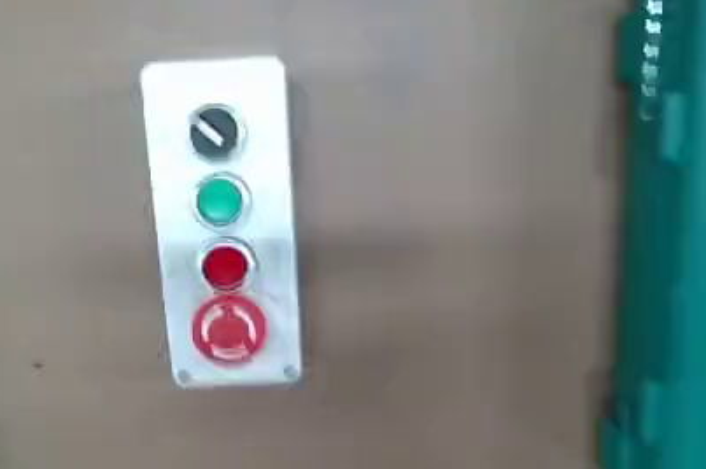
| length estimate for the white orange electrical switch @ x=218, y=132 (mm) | 166 |
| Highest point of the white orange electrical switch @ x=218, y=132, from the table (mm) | 90 |
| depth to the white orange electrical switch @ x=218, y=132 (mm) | 324 |
